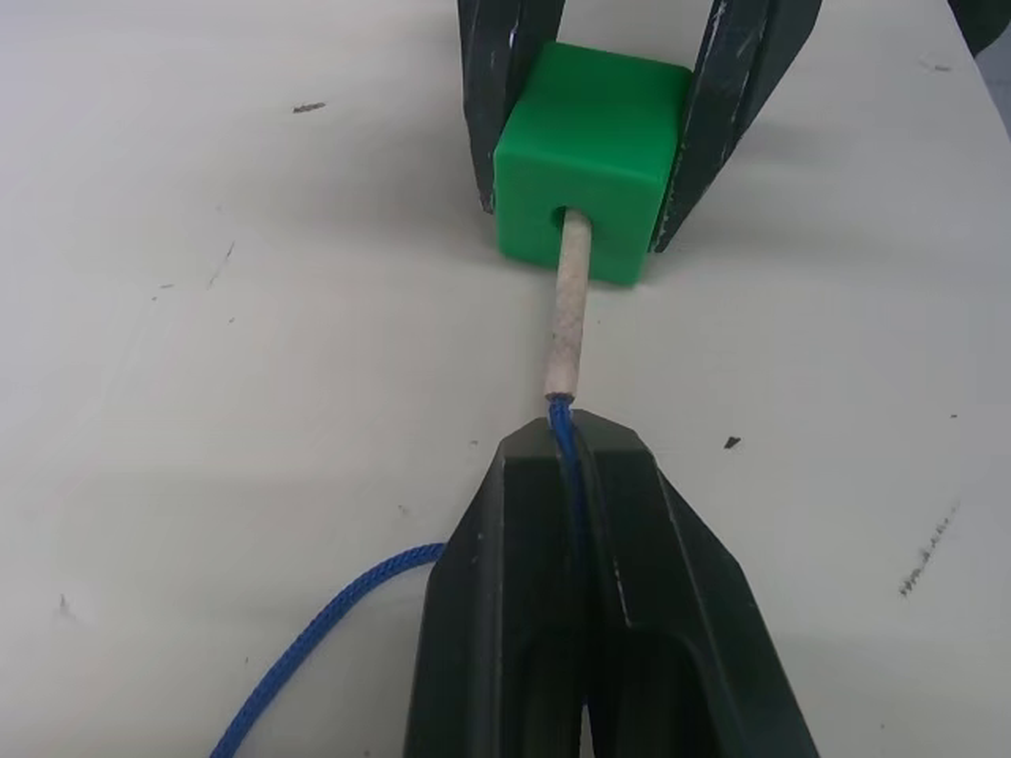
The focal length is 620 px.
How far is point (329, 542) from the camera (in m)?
0.096
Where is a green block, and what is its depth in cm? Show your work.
Pixel: (591, 135)
Endpoints: (501, 137), (667, 180)
Span in the image = √((667 − 501)² + (180 − 137)²) = 171 px
Real span ≈ 2.8 cm
Depth = focal length × real span ÷ span in the image = 620 × 2.8 ÷ 171 = 10.2 cm
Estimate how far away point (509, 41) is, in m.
0.103
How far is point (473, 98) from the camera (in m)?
0.108
